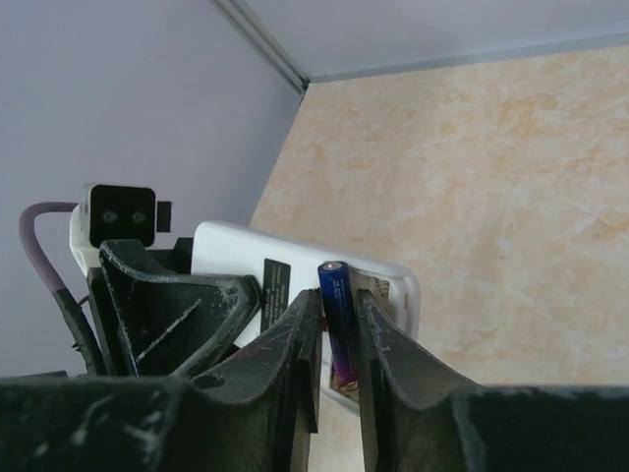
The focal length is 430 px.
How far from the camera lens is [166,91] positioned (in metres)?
0.707

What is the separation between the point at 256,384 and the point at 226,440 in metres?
0.025

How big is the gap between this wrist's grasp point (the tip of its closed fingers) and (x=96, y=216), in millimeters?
190

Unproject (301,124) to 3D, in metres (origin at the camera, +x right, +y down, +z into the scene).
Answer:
(-0.024, -0.214, 0.823)

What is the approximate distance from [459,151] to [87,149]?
52.9 centimetres

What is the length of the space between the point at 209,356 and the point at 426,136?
532mm

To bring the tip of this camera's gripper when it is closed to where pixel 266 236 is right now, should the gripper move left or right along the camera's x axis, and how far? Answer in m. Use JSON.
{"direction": "left", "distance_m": 0.028}

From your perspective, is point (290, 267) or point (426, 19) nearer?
point (290, 267)

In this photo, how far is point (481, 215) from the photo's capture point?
525 millimetres

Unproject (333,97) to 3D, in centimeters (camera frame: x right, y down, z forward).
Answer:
(3.7, -25.9, 79.7)

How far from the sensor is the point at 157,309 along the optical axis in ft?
0.714

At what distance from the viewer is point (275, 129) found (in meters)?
0.883

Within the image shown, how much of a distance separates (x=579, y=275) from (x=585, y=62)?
295 mm

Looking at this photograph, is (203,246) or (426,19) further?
(426,19)

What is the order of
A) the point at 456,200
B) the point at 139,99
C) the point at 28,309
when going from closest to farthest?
the point at 456,200, the point at 28,309, the point at 139,99

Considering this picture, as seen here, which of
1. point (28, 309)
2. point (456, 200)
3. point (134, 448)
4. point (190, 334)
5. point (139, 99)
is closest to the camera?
point (134, 448)

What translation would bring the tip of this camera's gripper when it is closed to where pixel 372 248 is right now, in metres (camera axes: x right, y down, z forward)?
(0.076, -0.004, 0.454)

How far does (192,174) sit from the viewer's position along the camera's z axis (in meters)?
0.758

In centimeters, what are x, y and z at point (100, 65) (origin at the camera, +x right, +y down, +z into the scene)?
(-30.4, -24.4, 63.1)

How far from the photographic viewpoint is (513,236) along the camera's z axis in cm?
48.9

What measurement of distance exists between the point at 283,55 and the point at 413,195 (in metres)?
0.437

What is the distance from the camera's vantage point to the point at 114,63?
64.5cm

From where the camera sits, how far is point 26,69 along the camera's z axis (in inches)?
22.39

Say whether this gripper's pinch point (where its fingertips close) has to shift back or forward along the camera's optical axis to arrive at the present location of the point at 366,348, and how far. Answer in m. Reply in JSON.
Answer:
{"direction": "back", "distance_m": 0.050}

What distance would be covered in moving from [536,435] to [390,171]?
63.0 cm

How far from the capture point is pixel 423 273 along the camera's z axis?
0.540 metres

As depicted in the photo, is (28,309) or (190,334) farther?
(28,309)
